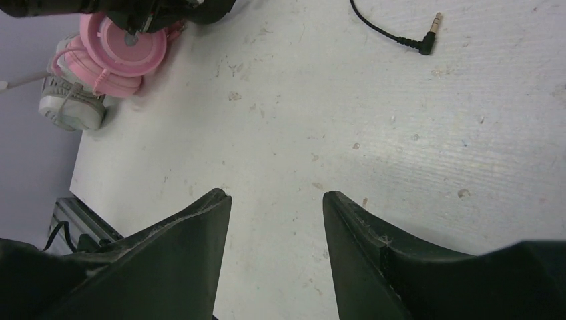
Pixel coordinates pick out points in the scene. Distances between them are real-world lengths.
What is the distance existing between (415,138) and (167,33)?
1.214ft

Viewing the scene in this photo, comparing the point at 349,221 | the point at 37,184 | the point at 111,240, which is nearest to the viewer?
the point at 349,221

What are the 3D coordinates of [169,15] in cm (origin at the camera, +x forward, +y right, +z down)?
(34.3, -13.4, -17.3)

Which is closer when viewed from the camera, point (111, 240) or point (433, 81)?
point (433, 81)

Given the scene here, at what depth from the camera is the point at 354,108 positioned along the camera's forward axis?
0.228 metres

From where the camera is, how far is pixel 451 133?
18.3cm

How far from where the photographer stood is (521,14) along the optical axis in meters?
0.169

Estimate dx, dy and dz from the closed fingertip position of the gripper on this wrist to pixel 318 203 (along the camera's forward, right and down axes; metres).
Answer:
(0.087, 0.033, 0.018)

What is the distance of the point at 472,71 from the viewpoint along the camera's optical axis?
0.181 meters

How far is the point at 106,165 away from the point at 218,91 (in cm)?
30.6

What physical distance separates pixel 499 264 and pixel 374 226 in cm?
5.6

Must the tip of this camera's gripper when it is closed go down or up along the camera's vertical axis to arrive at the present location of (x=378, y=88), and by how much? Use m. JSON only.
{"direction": "up", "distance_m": 0.072}

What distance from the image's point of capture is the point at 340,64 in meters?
0.241

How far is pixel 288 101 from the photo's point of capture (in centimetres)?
27.2

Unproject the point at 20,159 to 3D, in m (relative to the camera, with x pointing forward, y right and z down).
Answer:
(0.585, -0.533, -0.001)

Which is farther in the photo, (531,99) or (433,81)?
(433,81)

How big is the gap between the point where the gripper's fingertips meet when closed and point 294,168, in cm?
10.8

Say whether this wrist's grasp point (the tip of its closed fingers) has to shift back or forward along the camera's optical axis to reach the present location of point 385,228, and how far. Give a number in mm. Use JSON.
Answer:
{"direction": "back", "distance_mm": 58}

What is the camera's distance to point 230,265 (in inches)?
11.30

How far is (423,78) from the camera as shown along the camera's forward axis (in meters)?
0.199

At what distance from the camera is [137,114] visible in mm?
465

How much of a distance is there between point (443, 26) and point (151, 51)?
35.1 centimetres

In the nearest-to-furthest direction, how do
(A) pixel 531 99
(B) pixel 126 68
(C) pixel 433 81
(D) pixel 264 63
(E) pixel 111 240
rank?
(A) pixel 531 99
(C) pixel 433 81
(D) pixel 264 63
(B) pixel 126 68
(E) pixel 111 240

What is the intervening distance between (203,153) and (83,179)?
1.277ft

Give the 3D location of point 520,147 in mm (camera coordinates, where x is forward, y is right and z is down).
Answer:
(160, 134, -7)

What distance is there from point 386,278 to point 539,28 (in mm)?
187

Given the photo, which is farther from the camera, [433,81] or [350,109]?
[350,109]
